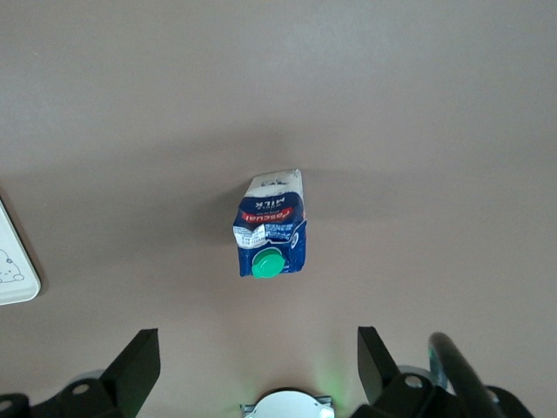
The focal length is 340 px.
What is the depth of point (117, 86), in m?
0.47
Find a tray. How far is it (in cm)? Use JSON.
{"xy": [13, 260], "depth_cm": 56.9}
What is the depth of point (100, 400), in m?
0.10
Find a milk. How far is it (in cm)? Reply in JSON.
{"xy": [271, 227], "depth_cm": 34.0}
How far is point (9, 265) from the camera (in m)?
0.57
